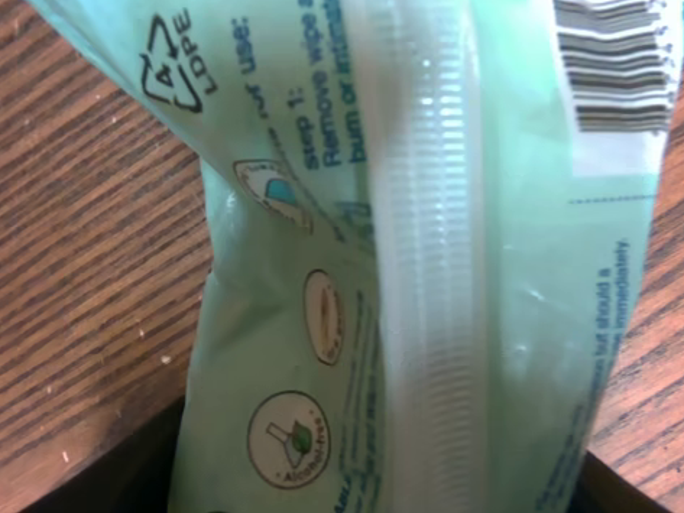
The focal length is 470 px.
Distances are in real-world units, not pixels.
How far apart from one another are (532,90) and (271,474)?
0.063 metres

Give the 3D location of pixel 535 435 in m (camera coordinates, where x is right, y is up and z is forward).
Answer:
(0.025, -0.023, 0.061)

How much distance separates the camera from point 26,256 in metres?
0.089

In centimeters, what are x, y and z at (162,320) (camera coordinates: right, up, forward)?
(-3.5, -1.3, 9.3)

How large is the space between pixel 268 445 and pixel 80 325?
50 millimetres

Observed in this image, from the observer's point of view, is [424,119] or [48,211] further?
[48,211]

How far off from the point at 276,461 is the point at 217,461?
1.0 cm

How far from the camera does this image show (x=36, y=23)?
79mm

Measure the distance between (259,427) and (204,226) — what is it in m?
0.038

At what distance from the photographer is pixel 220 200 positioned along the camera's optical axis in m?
0.085

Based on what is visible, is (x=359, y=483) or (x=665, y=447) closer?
(x=359, y=483)

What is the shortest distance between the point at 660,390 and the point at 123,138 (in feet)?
0.384

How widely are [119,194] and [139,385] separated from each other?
39mm

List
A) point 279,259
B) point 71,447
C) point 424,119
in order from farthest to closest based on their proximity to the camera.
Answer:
point 71,447, point 279,259, point 424,119

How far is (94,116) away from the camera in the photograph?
0.273 feet

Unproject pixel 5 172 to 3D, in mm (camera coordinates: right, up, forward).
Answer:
(-62, 15, 86)

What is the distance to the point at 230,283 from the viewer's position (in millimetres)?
85

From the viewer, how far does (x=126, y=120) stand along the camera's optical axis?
0.274 ft

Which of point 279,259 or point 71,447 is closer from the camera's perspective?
point 279,259

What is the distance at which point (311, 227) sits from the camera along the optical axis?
7.0 cm

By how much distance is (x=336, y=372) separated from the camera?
2.62 inches

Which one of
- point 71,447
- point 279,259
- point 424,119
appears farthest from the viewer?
point 71,447

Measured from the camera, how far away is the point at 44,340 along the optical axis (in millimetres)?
94
